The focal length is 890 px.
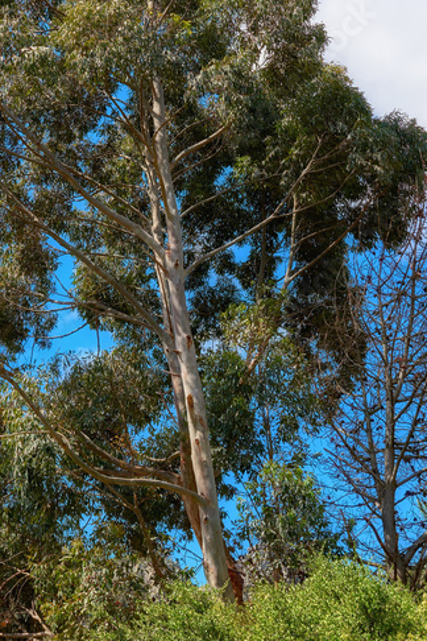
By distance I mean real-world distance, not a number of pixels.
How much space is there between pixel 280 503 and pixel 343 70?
7.22 metres

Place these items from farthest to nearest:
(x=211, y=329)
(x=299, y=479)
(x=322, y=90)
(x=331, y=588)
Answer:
(x=211, y=329) > (x=322, y=90) > (x=299, y=479) > (x=331, y=588)

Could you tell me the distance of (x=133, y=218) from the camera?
50.6 feet

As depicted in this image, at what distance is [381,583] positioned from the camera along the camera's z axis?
813cm

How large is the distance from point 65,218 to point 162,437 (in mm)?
3894

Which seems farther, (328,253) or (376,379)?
(328,253)

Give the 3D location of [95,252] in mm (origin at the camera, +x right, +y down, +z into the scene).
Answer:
(-2079, -1203, 15522)

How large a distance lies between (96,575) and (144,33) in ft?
25.2

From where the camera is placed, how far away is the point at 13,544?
14095mm

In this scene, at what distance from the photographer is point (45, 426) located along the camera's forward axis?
11.6 meters

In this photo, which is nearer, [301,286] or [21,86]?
[21,86]

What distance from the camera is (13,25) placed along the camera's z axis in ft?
40.0

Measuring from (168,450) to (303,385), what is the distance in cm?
250

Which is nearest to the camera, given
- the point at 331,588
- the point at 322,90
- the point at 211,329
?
the point at 331,588

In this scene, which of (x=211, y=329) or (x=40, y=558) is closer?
(x=40, y=558)

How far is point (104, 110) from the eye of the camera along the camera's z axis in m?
13.6

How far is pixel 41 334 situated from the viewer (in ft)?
49.7

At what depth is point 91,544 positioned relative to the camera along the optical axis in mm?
13413

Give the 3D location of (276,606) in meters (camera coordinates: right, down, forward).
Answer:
(0.50, 2.29, 7.21)

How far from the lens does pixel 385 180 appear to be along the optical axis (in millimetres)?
14279

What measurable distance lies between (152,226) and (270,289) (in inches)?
87.9

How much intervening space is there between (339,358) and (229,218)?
442 cm

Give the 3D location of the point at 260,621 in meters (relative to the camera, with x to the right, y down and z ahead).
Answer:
(0.37, 2.40, 7.14)
